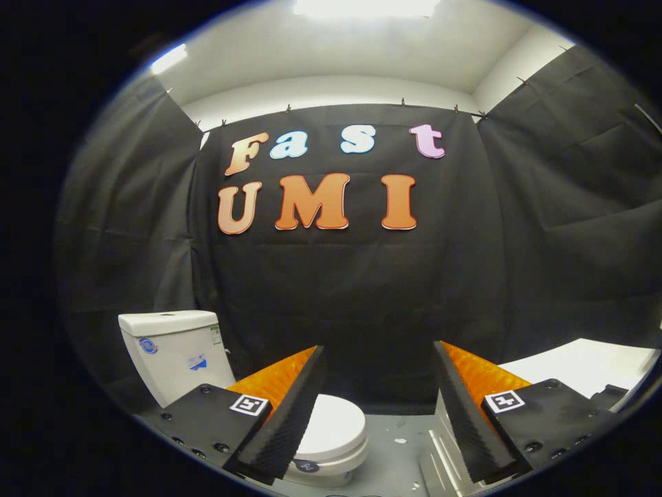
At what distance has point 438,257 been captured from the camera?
1087 millimetres

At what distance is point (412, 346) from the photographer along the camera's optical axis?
3.511 ft

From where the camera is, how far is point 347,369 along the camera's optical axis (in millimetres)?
1149

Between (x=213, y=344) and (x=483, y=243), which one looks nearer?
(x=213, y=344)

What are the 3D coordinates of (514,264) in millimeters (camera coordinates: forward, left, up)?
(902, -981, -95)

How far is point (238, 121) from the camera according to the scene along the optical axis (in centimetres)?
154.9

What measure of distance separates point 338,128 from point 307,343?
1585mm

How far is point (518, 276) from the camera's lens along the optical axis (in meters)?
0.864

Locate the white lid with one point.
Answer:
(335,426)

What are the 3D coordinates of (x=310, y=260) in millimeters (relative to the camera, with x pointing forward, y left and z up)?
(1247, 116, -76)

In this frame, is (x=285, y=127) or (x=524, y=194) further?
(x=285, y=127)

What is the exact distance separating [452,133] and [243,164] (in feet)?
4.875

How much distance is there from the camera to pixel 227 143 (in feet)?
4.984

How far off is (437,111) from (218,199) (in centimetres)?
175.4

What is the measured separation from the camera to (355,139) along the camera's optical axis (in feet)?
4.153

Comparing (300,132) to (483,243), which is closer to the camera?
(483,243)

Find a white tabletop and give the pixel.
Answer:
(588, 366)

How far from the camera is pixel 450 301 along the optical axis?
41.02 inches

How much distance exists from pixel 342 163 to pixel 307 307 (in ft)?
3.257
